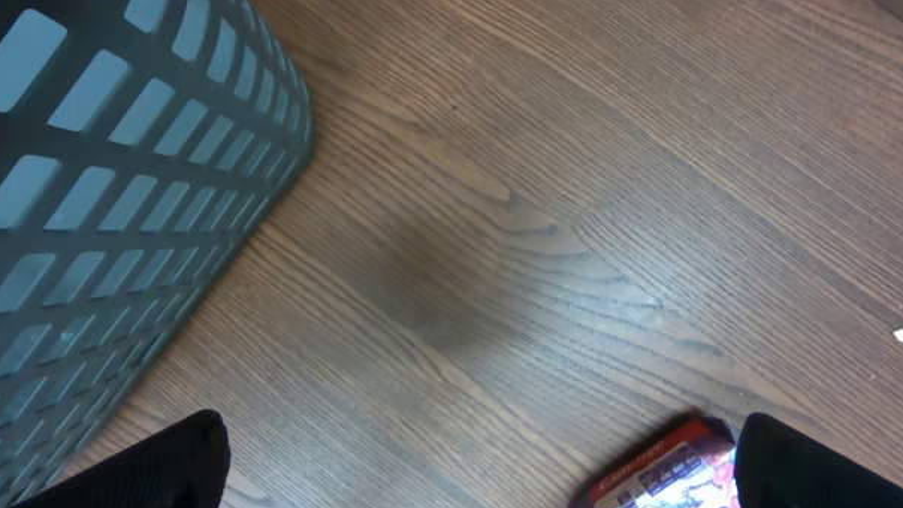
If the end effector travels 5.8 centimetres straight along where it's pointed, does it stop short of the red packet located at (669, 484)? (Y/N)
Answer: Y
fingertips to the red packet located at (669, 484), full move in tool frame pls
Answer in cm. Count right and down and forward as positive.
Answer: 11.7, 17.5, 13.5
